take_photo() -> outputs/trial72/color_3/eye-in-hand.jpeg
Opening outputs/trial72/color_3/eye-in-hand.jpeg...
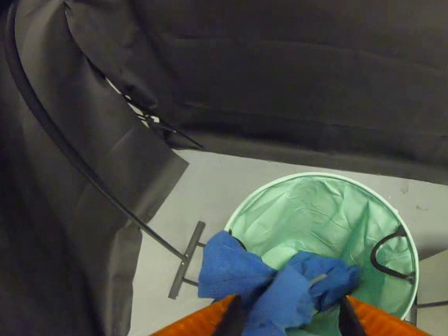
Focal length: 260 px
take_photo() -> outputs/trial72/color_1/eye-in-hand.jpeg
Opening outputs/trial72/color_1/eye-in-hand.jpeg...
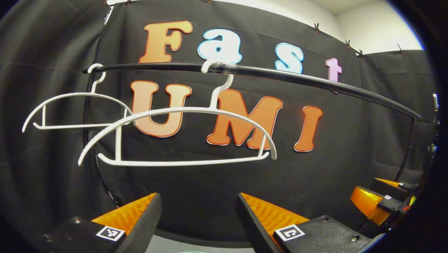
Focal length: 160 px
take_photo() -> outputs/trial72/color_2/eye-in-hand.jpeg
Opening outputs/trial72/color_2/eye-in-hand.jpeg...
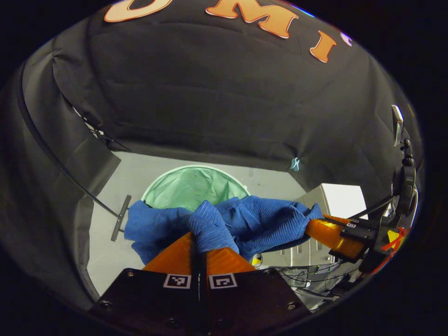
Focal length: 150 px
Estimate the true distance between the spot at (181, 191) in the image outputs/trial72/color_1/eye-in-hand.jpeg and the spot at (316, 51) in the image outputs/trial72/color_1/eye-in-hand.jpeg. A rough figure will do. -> Approx. 117 cm
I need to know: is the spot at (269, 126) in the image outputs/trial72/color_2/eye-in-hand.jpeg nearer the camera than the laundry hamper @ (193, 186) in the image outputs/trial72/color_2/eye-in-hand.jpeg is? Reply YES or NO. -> NO
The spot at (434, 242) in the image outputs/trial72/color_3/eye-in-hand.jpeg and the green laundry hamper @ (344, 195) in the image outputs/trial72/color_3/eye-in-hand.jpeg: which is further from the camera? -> The spot at (434, 242) in the image outputs/trial72/color_3/eye-in-hand.jpeg
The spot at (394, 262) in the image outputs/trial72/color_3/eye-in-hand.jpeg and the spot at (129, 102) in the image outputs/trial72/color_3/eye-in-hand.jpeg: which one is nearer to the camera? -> The spot at (394, 262) in the image outputs/trial72/color_3/eye-in-hand.jpeg
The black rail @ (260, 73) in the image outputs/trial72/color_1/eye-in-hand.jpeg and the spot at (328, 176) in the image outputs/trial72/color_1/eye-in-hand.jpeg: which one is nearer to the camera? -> The black rail @ (260, 73) in the image outputs/trial72/color_1/eye-in-hand.jpeg
